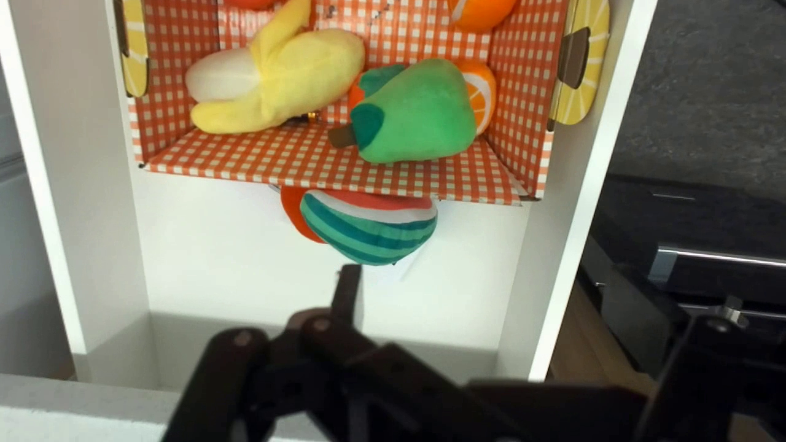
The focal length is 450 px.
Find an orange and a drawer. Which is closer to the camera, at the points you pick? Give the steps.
Orange: pixel (479, 75), depth ~ 31.5 cm
Drawer: pixel (181, 261), depth ~ 45.4 cm
Depths: 31.5 < 45.4
Closer: orange
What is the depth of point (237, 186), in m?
0.41
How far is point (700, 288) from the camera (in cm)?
57.0
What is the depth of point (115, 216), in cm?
40.4
